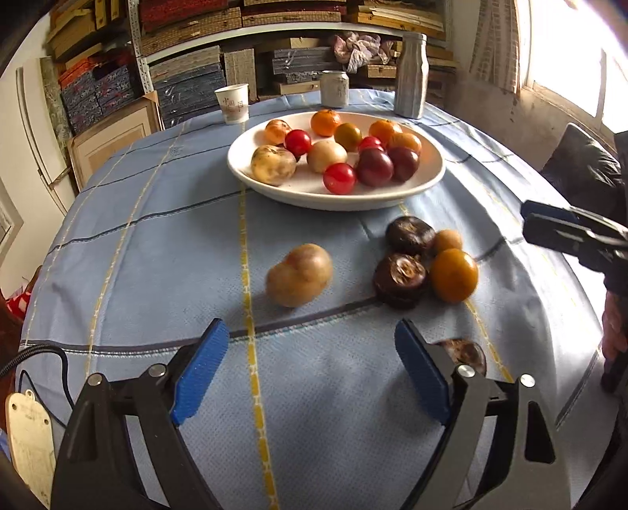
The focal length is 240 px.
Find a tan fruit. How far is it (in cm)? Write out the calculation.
Position in the image: (300, 275)
Endpoints: (273, 300), (327, 253)
Size in the image = sqrt((327 - 273)^2 + (300 - 253)^2) = 72 px
Real size: about 4.3 cm
Depth = focal length * real size / size in the image = 240 * 4.3 / 72 = 14.3 cm
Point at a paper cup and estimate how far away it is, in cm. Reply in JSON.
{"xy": [234, 104], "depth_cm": 40.5}
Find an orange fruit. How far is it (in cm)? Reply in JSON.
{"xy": [453, 275], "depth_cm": 13.6}
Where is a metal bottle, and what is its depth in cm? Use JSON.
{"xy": [410, 75], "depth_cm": 36.6}
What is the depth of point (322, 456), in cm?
9.5
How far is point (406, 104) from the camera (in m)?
0.420
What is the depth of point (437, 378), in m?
0.068
